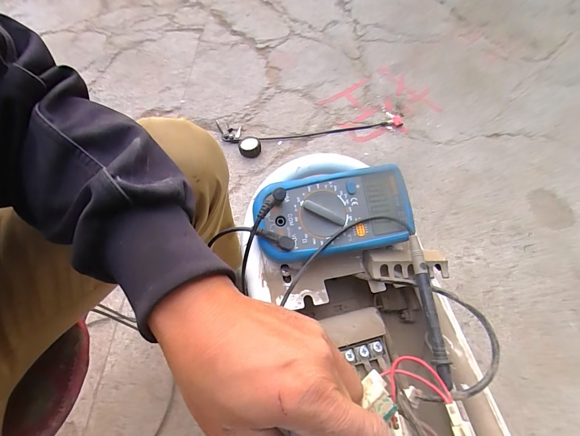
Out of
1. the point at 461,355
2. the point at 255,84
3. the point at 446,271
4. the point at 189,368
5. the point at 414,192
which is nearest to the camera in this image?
the point at 189,368

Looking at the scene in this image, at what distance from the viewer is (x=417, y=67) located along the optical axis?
49.49 inches

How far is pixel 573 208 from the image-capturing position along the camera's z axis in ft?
2.852

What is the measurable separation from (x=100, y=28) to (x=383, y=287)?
1.879 m

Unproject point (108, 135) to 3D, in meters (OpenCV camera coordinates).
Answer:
(-0.137, -0.062, 0.230)

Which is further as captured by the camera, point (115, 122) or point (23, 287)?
point (23, 287)

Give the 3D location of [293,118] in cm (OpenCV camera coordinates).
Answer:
(1.2, -35.7, 109.5)

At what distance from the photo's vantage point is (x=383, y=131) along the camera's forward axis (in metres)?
1.056

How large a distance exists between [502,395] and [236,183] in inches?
32.85

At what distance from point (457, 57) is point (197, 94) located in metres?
1.085

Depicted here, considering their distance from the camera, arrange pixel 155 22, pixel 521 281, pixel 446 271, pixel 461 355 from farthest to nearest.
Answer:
pixel 155 22 > pixel 521 281 > pixel 446 271 > pixel 461 355

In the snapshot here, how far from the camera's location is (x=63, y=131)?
216mm

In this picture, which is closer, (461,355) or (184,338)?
(184,338)

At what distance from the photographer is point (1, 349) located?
0.346 metres

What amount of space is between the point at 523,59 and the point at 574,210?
0.768 metres

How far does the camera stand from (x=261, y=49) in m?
1.358

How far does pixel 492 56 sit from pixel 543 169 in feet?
2.068

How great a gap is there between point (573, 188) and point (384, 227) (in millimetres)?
994

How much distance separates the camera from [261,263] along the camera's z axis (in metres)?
0.269

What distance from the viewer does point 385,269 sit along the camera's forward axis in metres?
0.266

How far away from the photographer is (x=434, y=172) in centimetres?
95.3

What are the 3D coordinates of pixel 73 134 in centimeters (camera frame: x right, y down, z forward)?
(-15.5, -6.0, 21.9)

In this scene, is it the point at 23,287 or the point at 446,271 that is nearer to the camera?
the point at 446,271
